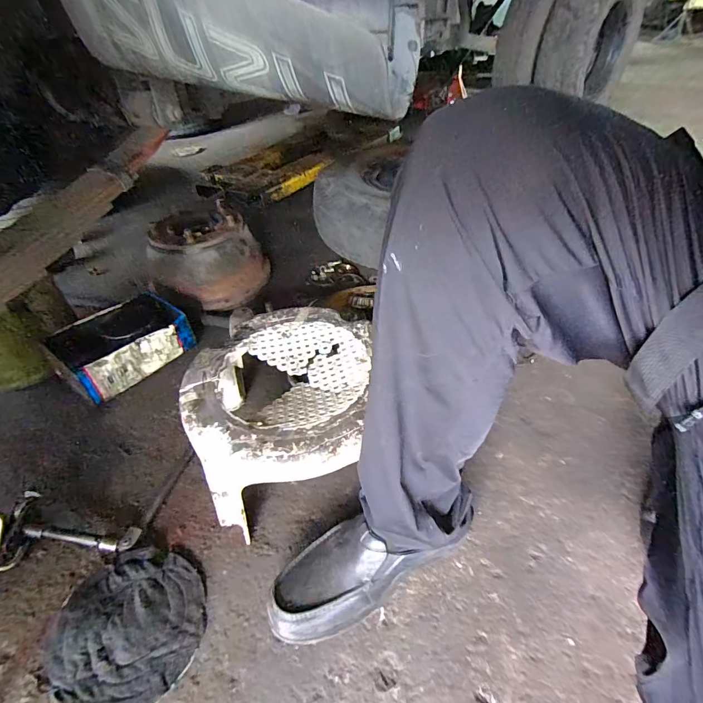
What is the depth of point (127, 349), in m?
0.81
